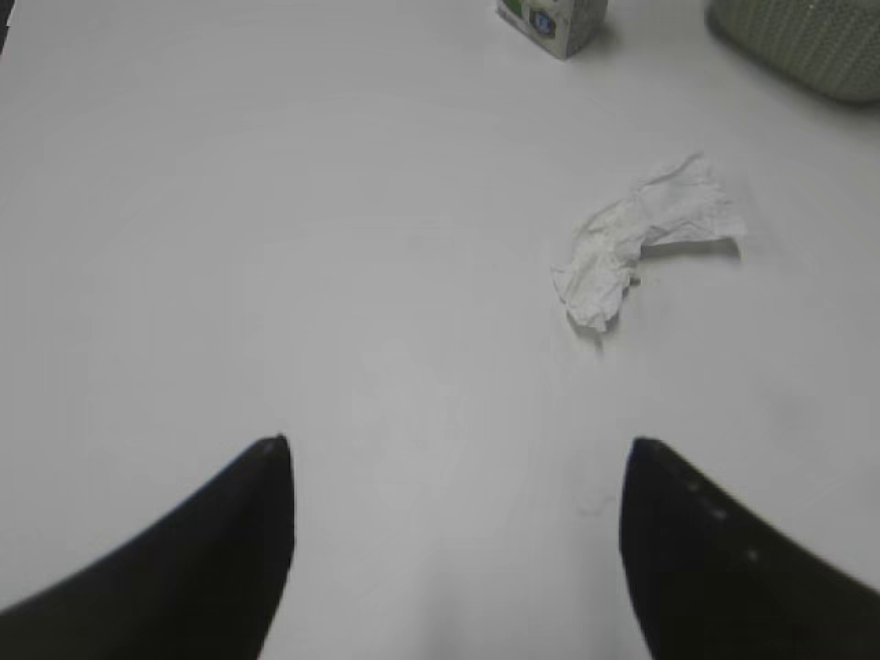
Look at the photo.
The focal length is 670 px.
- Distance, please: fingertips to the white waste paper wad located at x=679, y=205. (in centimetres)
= 29.1
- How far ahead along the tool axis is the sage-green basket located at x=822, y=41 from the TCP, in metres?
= 0.309
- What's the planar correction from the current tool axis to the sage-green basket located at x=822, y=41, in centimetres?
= right by 20.8, up by 8.0
